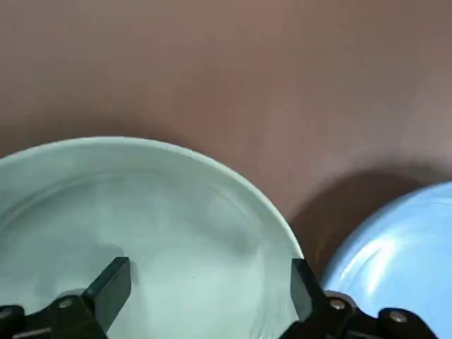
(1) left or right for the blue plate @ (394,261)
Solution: Right
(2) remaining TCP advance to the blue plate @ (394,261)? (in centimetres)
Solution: 2.3 cm
